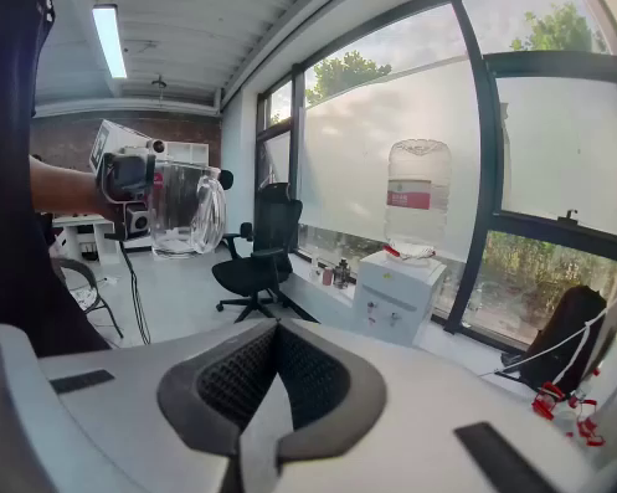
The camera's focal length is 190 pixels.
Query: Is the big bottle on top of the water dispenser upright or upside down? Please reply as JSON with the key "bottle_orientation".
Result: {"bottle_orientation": "upside down"}
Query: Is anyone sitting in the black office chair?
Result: No, the black office chair is empty.
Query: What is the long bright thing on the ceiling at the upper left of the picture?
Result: It is a ceiling light.
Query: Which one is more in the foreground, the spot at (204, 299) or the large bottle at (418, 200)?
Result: The large bottle at (418, 200)
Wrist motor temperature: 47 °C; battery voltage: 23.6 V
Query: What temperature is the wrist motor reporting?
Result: 47 °C
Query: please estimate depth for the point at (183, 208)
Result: 15 cm
